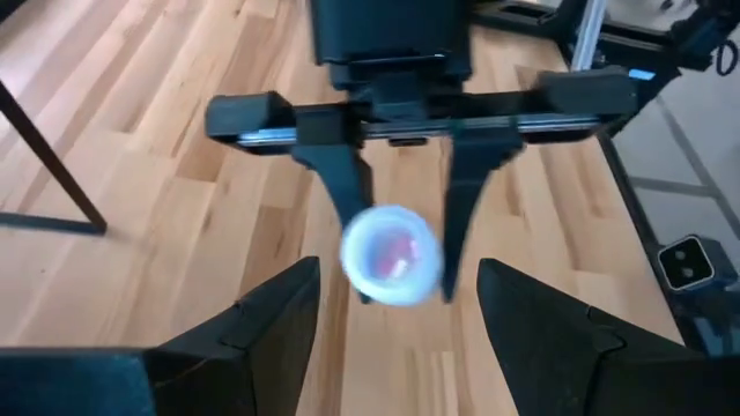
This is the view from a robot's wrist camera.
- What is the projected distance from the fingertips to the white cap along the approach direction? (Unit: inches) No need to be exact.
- 1 inch
